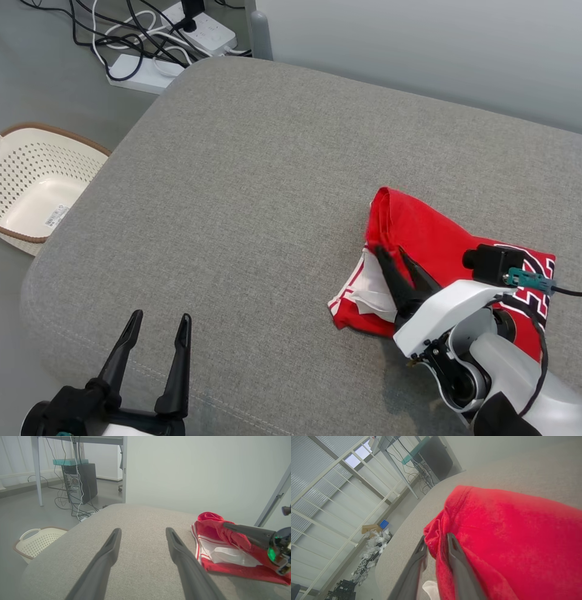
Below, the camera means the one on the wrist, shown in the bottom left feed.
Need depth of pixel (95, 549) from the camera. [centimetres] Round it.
around 27 cm
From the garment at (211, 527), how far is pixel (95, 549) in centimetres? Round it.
around 30 cm
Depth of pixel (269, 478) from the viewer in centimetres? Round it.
around 62 cm
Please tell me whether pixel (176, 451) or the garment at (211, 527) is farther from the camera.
pixel (176, 451)
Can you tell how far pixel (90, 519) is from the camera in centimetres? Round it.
around 40 cm
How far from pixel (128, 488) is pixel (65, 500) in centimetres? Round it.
around 123 cm
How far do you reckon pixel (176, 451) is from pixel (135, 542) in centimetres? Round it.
around 65 cm
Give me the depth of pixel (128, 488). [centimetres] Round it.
around 85 cm
